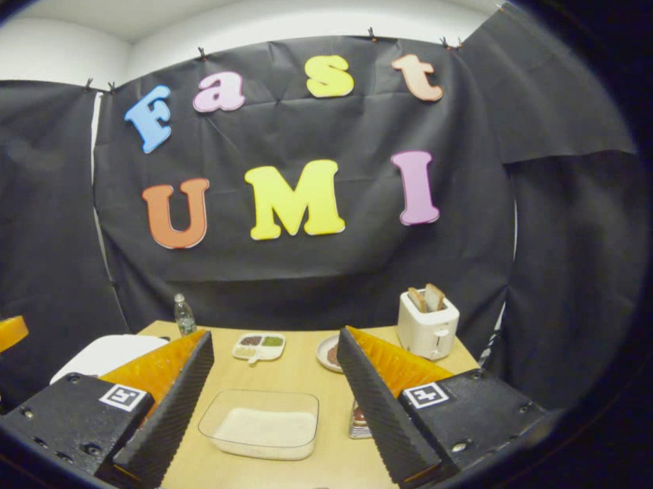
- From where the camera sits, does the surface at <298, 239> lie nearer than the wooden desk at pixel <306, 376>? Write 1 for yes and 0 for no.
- 0
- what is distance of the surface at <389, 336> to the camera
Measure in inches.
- It's about 29.0in away.
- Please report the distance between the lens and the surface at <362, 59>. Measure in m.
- It's roughly 0.864m from the lens.
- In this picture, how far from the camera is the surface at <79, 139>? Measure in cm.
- 63.8cm or so.
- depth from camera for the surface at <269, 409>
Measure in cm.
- Roughly 43.4cm.
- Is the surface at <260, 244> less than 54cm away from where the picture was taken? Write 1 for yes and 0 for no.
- 0
